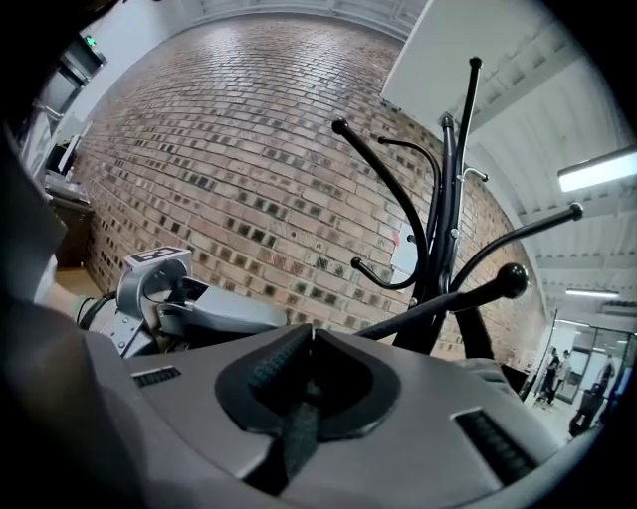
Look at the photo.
[request] Depth to the surface at (241, 172), please.
[reply] 57.8 centimeters
[request] What's the range from the camera to the surface at (233, 172)?
[reply] 57.5 centimeters
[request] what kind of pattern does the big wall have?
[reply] it has rows of bricks in light brownish tones with some darker ones scattered through.
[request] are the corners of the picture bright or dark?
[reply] dark, nearly black
[request] Which lies at a shorter distance from the camera: the surface at (184, 236) or the surface at (330, 142)?
[reply] The surface at (184, 236)
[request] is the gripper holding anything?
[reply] nothing that i can see
[request] Ranking the surface at (242, 256) and the black coat stand located at (446, 188) by distance from the camera, which comes out farther?
[reply] The surface at (242, 256)
